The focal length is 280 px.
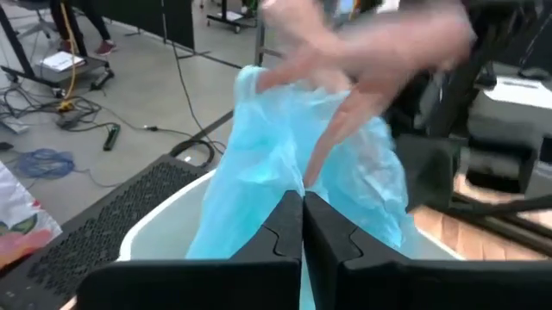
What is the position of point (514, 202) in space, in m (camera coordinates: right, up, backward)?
(0.469, -0.089, -0.549)

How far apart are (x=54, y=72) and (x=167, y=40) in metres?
1.40

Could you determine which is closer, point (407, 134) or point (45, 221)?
point (407, 134)

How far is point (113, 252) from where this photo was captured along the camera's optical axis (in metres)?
0.75

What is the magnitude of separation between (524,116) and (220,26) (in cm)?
431.0

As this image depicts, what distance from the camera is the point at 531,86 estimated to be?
1.00 metres

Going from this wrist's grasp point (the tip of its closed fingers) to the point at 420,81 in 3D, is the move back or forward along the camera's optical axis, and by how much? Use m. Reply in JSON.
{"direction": "forward", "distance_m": 0.079}

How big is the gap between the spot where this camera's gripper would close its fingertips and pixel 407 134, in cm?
11.2

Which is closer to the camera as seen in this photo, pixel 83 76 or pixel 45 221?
pixel 45 221

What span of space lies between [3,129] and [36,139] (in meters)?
0.28

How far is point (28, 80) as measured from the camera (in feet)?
7.95

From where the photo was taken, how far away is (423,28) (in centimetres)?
16.1

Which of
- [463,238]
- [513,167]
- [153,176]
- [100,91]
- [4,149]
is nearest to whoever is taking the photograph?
[513,167]

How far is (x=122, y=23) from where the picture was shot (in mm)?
3502

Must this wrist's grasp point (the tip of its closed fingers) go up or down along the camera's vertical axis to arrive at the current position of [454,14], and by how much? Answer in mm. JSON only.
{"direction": "up", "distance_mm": 113}

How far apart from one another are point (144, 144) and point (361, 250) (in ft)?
7.15

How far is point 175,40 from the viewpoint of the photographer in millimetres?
3422

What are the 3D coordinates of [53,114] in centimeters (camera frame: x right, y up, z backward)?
(-175.9, 34.5, -216.6)

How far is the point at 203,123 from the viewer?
227.0cm

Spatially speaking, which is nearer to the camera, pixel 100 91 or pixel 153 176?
pixel 153 176

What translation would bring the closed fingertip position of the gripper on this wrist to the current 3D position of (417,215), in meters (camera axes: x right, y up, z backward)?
(0.297, -0.109, -0.505)

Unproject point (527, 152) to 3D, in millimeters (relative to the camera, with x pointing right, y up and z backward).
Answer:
(147, 3, -163)

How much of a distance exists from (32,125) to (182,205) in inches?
99.56

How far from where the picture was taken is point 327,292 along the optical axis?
71 mm

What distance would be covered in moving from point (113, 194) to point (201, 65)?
253.2cm

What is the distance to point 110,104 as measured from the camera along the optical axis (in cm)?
235.0

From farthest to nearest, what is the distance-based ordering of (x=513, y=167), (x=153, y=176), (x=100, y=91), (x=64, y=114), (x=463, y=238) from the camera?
1. (x=100, y=91)
2. (x=64, y=114)
3. (x=153, y=176)
4. (x=463, y=238)
5. (x=513, y=167)
